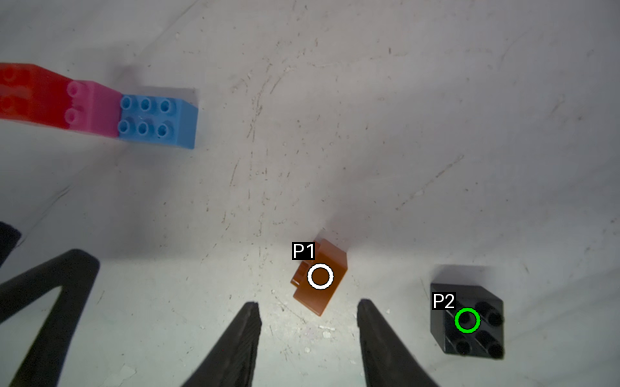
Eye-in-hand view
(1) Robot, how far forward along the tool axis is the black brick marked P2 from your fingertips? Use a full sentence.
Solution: Depth-wise, along the approach, the black brick marked P2 lies in front of the fingers by 0.017 metres.
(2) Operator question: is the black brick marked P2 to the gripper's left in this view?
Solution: Nope.
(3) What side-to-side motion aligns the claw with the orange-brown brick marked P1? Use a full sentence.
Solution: For the fingers to line up with the orange-brown brick marked P1, the hand should shift 0.007 metres to the right.
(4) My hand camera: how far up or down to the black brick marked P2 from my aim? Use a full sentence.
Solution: In tool coordinates, the vertical delta from the gripper's pointing axis to the black brick marked P2 is 0.029 metres down.
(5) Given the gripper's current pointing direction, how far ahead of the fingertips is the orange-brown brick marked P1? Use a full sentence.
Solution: Moving straight along its axis, the tool tip reaches the level of the orange-brown brick marked P1 after 0.029 metres.
